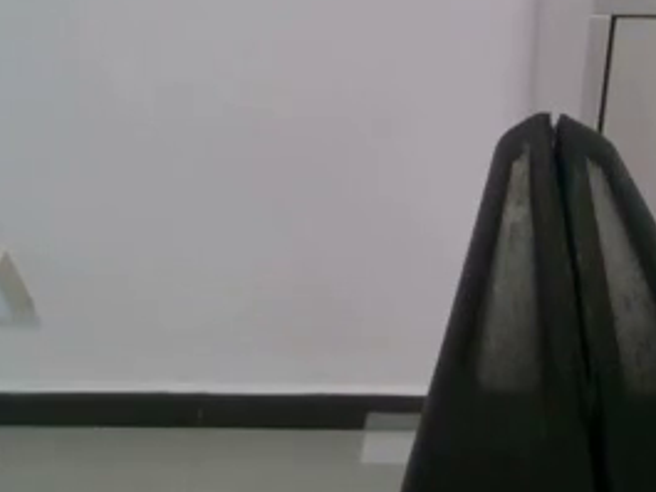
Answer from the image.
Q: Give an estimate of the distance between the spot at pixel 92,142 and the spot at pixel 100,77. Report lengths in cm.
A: The distance is about 7.1 cm.
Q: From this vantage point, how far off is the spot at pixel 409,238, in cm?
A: Around 76.7 cm.
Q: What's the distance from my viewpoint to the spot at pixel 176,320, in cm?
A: I'd say 89.3 cm.
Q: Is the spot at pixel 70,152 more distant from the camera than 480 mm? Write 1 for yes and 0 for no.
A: 1
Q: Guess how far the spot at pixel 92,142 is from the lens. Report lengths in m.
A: Close to 0.729 m.
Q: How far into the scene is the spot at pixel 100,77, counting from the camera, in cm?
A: Its depth is about 67.8 cm.
